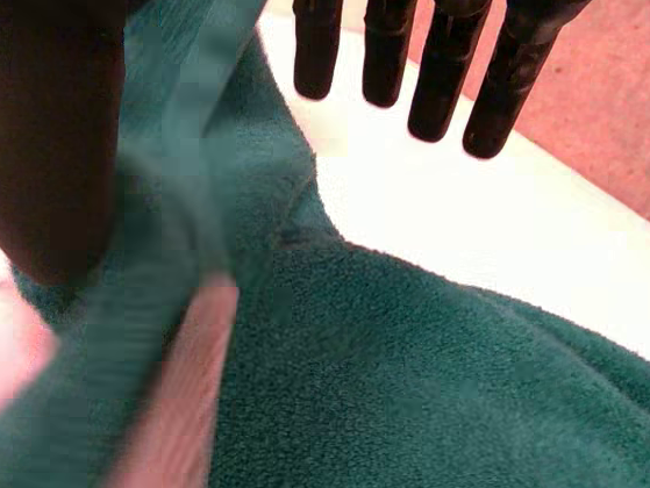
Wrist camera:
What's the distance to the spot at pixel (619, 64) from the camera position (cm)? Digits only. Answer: 59.2
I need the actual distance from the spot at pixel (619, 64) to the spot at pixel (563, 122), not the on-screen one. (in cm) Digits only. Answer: 9.4
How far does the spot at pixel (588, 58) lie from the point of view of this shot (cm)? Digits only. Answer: 61.7
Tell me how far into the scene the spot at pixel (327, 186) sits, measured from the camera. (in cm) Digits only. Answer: 45.9
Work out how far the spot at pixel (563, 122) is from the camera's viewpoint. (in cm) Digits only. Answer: 65.1
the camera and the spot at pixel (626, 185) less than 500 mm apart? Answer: No.
